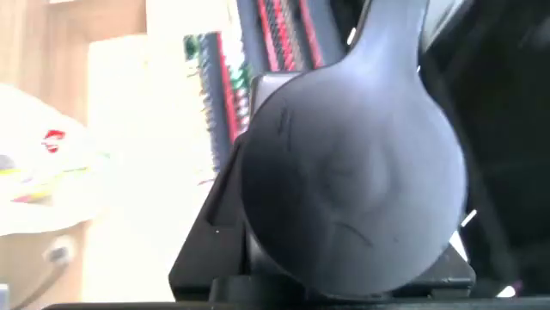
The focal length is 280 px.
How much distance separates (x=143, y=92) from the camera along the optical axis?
70.5 cm

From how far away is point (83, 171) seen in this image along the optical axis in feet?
1.62

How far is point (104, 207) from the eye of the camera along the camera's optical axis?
60.9 cm

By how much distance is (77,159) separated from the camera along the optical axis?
19.12 inches

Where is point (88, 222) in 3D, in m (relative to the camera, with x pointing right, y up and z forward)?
(-0.406, -0.147, 0.602)

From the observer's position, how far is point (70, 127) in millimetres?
478

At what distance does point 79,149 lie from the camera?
48.8 centimetres

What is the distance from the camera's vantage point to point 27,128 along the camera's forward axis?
43.1 centimetres

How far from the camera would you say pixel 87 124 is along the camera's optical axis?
0.67 metres

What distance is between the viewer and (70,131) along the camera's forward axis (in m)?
0.48
